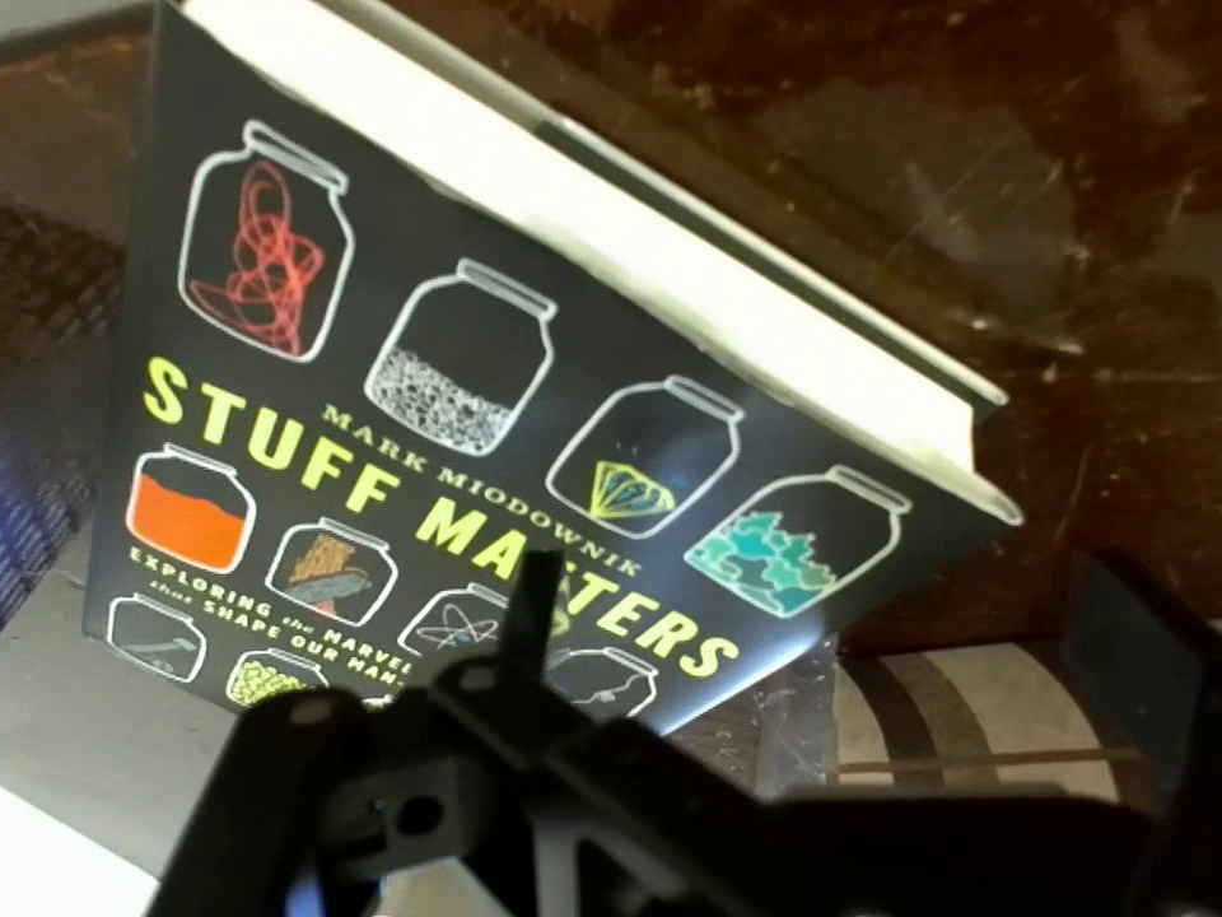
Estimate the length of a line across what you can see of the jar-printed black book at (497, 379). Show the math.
True size ≈ 15.2 cm
Opposite edges: (121, 334), (969, 436)
Size in the image = √((969 − 121)² + (436 − 334)²) = 854 px
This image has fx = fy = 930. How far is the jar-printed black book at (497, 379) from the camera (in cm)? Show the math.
Depth = focal length × true size / size in the image = 930 × 15.2 / 854 = 16.6 cm
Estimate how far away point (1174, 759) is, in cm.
12.9
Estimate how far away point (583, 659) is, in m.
0.220
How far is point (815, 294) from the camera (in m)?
0.164
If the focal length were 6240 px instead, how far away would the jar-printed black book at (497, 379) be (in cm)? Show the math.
Depth = focal length × true size / size in the image = 6240 × 15.2 / 854 = 111.1 cm
